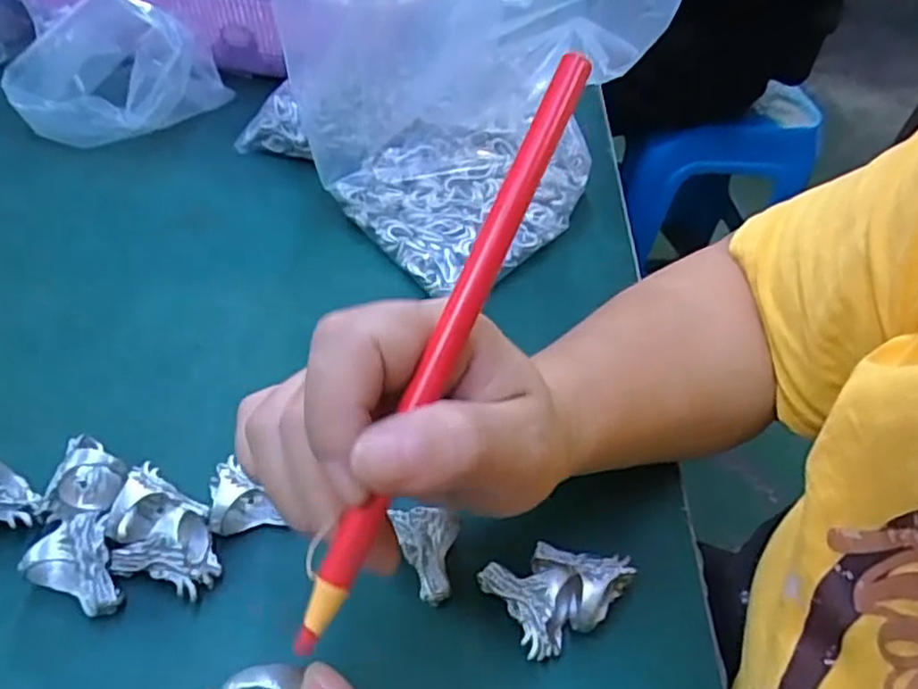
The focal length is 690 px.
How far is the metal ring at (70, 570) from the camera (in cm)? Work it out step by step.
Edges: (77, 514), (108, 615)
Physical size across the view ≈ 4.1 cm
Size in pixels = √((108 - 77)² + (615 - 514)²) = 106 px
Depth = focal length × physical size / size in pixels = 690 × 4.1 / 106 = 26.7 cm
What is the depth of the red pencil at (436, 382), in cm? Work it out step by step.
Edges: (580, 54), (299, 656)
Physical size across the view ≈ 17.3 cm
Size in pixels = √((580 - 299)² + (656 - 54)²) = 664 px
Depth = focal length × physical size / size in pixels = 690 × 17.3 / 664 = 18.0 cm
